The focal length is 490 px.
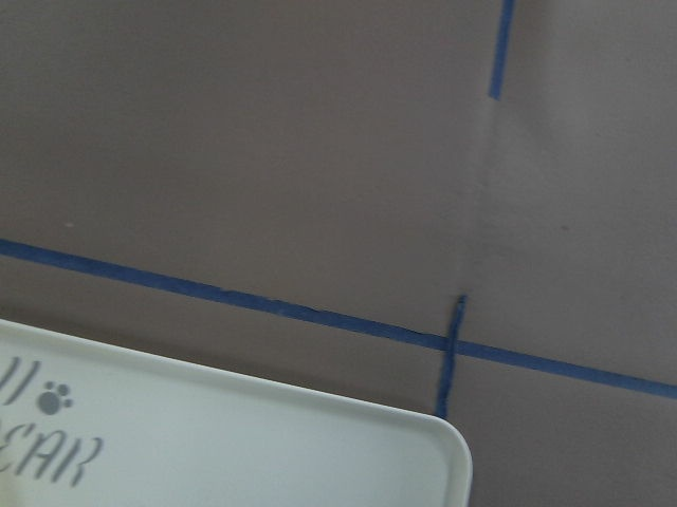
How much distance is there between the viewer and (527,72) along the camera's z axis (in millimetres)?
415

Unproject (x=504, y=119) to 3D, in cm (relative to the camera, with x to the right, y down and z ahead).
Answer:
(13.4, -11.1, 40.1)

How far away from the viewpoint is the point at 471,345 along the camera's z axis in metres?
0.357

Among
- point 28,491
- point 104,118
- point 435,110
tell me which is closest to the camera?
point 28,491

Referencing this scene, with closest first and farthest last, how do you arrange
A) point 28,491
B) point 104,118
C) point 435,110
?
1. point 28,491
2. point 104,118
3. point 435,110

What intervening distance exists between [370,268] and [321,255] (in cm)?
3.7

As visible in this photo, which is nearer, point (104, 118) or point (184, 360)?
point (184, 360)

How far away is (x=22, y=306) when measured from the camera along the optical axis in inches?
12.14

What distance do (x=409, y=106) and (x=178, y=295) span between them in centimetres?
22.6

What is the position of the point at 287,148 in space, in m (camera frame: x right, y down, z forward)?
(-0.038, -0.080, 0.363)

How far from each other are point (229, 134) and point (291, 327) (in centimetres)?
14.7

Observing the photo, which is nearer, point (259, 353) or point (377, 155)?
point (259, 353)

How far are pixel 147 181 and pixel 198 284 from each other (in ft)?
0.265

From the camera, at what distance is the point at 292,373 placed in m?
0.330

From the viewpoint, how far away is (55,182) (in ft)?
1.077

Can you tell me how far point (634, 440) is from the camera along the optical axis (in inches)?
14.35

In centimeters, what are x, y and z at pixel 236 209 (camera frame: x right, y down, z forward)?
(-7.2, -3.3, 34.6)

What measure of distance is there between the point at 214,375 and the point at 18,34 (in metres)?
0.277

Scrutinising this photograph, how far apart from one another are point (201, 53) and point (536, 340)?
329 mm

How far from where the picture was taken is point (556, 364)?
36.6 centimetres

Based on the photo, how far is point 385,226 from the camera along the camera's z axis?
1.193 ft

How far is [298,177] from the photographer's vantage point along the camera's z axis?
14.15 inches
